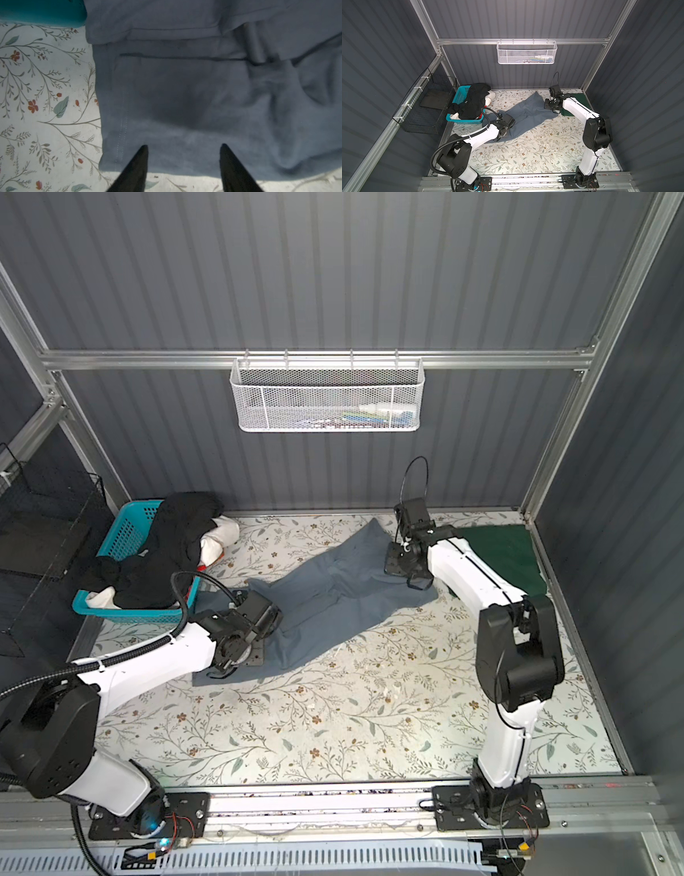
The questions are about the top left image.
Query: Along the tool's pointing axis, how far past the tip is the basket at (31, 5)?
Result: Close to 0.061 m.
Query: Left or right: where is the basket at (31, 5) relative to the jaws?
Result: Confirmed: left.
